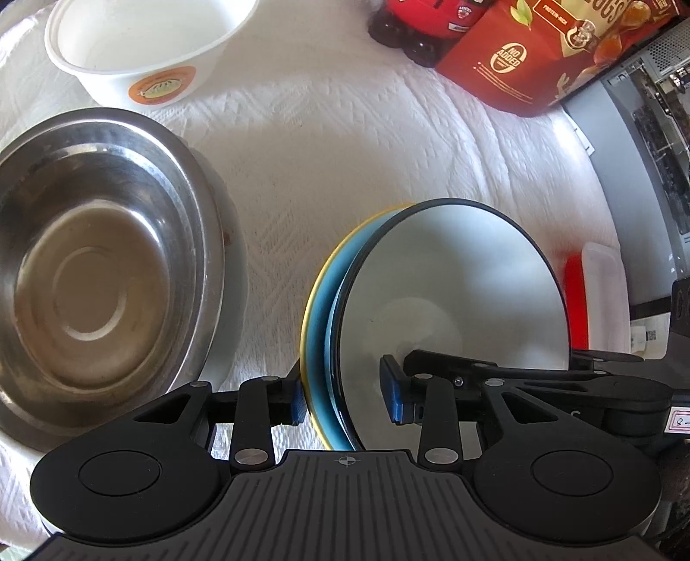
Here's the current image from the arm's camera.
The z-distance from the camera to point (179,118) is 0.19 m.
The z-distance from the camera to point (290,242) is 0.20 m.
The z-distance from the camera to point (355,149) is 0.23 m.
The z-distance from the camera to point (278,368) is 0.18 m.
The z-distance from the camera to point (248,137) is 0.20 m.
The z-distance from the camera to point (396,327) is 0.17 m.
